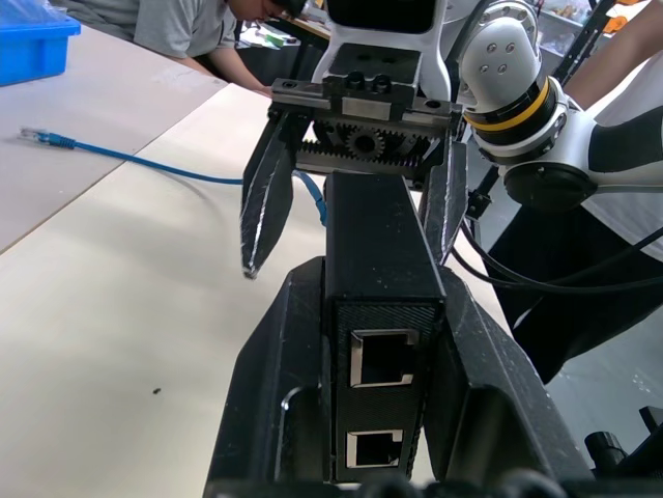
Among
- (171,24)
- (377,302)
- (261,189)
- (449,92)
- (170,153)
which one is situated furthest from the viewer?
(171,24)

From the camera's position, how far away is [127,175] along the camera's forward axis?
0.359 m

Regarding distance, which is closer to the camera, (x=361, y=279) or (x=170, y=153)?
(x=361, y=279)

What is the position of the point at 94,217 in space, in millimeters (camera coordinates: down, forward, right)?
(-25, 305, -177)

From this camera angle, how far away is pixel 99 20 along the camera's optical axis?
1047 millimetres

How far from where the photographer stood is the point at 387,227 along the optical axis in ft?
0.261

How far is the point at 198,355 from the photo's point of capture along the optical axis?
0.242 metres

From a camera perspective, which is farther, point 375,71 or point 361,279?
point 375,71

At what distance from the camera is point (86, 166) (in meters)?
0.349

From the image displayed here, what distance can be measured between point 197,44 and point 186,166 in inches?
35.09

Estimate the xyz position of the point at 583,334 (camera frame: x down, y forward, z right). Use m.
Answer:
(0.164, 0.795, 0.496)

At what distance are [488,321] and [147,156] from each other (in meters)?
0.400

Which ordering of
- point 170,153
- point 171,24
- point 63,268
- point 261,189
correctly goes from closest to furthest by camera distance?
point 261,189 → point 63,268 → point 170,153 → point 171,24

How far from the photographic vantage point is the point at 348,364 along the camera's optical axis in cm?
6.8

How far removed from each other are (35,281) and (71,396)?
8.6 cm

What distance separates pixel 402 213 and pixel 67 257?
0.857 ft

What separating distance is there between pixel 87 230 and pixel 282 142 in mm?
208

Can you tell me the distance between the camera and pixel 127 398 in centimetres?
20.7

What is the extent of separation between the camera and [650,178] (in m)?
0.267

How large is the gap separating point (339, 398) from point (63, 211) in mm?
306

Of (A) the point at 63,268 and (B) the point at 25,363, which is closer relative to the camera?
(B) the point at 25,363

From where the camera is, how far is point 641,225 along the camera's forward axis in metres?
0.647

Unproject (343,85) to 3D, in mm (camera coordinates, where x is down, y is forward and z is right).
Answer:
(-60, 149, 4)
